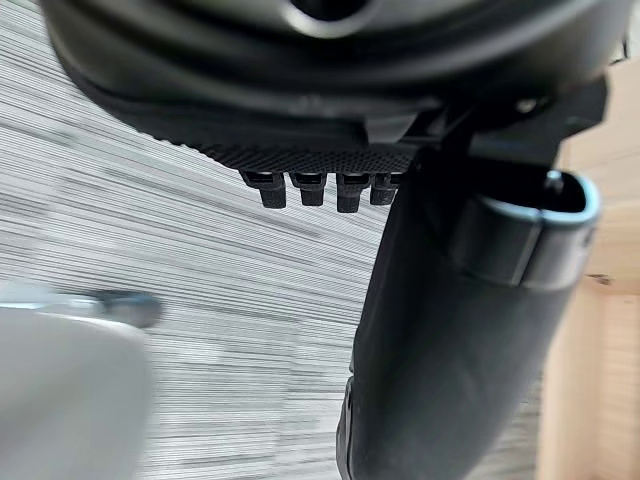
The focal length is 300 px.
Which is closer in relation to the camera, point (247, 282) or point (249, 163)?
point (249, 163)

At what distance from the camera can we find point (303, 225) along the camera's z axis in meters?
0.695

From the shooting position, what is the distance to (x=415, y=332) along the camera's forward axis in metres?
0.060

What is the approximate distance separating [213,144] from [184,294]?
56.5 centimetres

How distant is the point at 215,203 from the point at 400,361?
600 millimetres

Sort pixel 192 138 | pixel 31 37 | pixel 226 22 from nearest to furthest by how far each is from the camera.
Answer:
pixel 226 22 → pixel 192 138 → pixel 31 37

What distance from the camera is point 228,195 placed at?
1.995ft

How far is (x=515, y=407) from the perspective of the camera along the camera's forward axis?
63 millimetres

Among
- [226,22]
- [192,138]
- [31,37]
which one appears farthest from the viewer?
[31,37]

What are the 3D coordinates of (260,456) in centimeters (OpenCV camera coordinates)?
(-15.3, 42.3, 62.4)

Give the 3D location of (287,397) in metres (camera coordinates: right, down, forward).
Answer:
(-0.103, 0.318, 0.662)

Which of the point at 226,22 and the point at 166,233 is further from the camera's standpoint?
the point at 166,233

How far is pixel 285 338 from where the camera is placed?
66.4cm

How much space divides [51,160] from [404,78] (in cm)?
65.2

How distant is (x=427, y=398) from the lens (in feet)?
0.206

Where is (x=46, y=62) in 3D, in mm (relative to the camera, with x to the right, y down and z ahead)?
(-473, -313, 481)

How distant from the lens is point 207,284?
1.911 feet

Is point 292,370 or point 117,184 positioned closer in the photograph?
point 117,184

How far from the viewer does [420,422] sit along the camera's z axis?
0.065m

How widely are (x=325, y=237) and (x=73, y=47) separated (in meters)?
0.681

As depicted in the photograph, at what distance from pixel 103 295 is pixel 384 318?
59.4 centimetres

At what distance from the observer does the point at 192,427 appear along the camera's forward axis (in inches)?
22.10

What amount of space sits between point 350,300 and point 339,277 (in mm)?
68
